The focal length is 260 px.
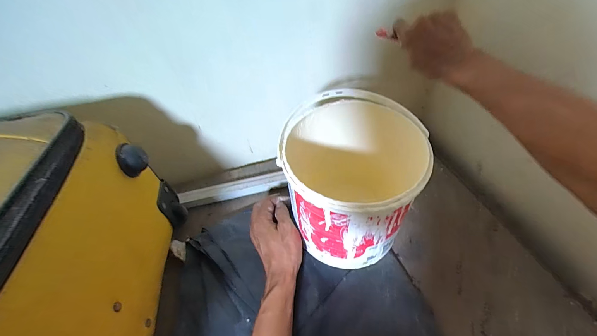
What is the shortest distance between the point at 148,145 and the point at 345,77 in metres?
0.381

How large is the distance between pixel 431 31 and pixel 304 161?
25.0 cm

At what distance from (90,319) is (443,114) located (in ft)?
2.153

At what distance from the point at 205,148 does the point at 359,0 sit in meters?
0.401

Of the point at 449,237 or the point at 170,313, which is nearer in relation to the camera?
the point at 170,313

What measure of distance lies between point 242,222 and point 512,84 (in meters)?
0.403

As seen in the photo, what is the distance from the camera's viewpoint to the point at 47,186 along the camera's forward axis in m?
0.259

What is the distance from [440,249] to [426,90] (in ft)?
1.153

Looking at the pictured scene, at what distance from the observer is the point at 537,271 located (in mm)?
359

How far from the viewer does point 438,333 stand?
1.069 feet

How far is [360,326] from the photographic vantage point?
1.124 ft

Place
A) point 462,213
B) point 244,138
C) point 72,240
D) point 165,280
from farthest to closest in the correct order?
point 244,138, point 462,213, point 165,280, point 72,240

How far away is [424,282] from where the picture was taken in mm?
377

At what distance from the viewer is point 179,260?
1.336 feet

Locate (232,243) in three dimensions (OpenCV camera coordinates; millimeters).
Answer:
(-107, 123, 427)

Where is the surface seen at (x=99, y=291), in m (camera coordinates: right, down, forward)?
(-0.209, 0.130, 0.276)

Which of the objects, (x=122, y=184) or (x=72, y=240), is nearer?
(x=72, y=240)

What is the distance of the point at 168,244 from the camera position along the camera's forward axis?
0.429 m

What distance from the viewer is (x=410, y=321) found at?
1.100 ft

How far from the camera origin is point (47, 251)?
8.88 inches

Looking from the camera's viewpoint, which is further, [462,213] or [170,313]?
[462,213]

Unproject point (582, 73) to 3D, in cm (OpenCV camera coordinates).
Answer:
(34.2, -11.4, 31.7)

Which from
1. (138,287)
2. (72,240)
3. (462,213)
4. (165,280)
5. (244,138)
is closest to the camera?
(72,240)
